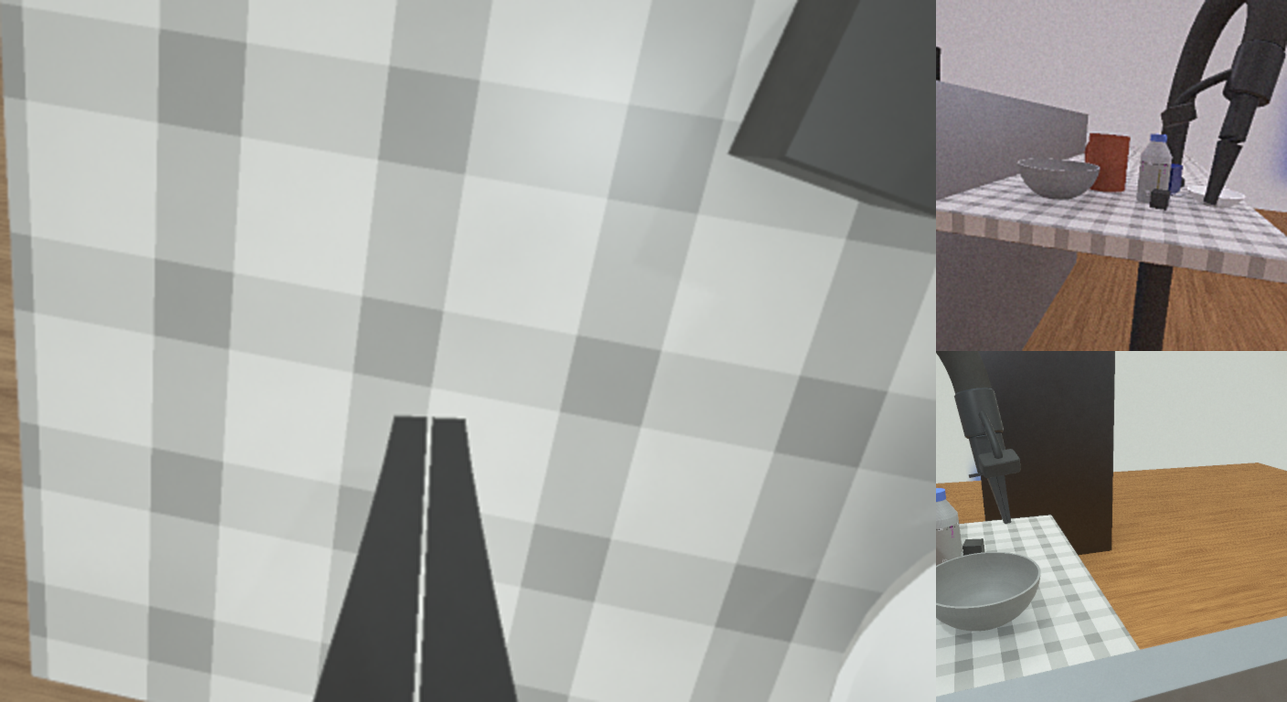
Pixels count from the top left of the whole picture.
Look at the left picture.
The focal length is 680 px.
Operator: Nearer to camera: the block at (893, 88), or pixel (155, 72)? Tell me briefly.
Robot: That would be the block at (893, 88).
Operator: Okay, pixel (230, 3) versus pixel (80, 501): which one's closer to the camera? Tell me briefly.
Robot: Pretty sure it's pixel (230, 3).
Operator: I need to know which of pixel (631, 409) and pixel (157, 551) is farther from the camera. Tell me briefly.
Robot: pixel (157, 551)
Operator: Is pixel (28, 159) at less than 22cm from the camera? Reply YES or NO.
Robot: YES.
